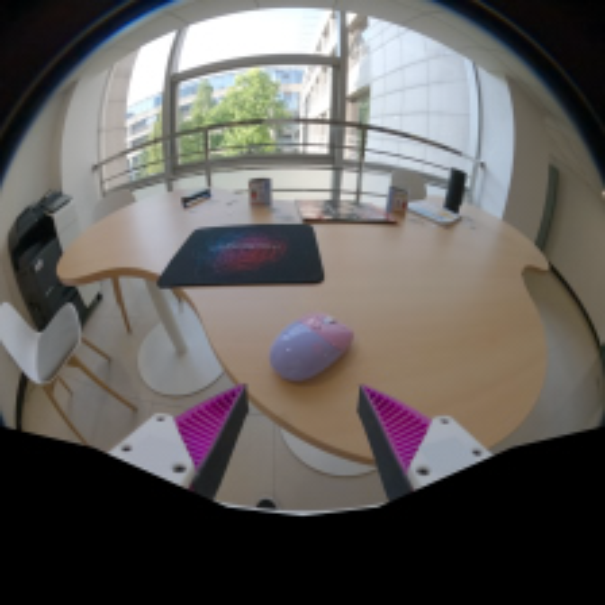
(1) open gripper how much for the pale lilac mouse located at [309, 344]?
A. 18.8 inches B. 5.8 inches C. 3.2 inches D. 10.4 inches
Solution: C
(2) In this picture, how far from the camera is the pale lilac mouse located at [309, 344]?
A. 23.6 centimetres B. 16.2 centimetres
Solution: A
